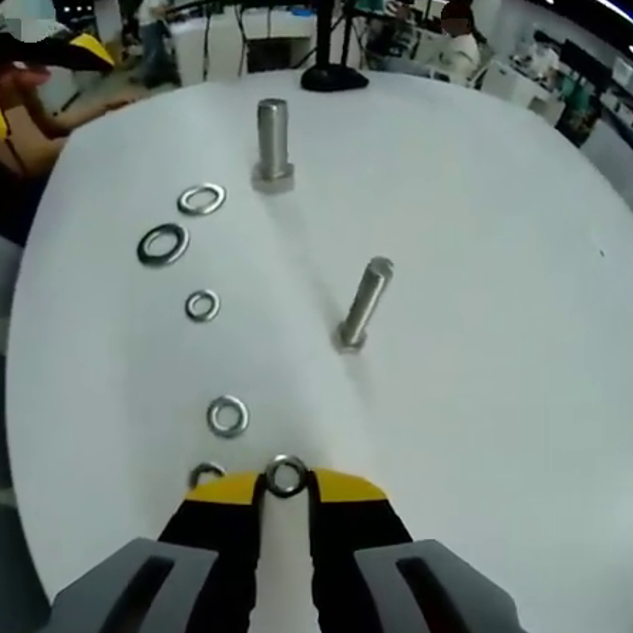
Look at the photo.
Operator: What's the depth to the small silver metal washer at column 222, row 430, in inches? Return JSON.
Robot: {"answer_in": 5.2}
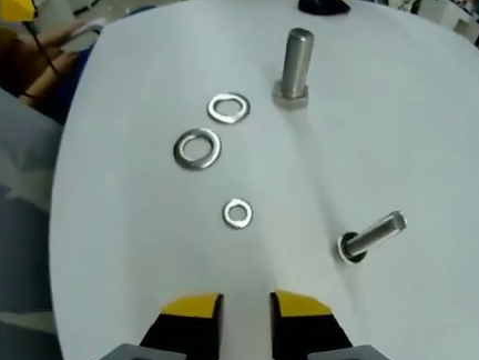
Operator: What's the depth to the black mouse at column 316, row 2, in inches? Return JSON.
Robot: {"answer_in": 10.7}
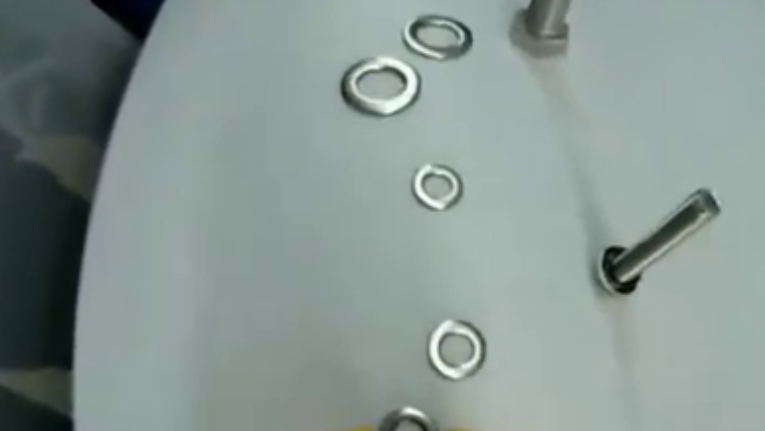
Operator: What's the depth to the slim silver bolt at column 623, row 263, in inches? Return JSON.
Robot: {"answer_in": 5.1}
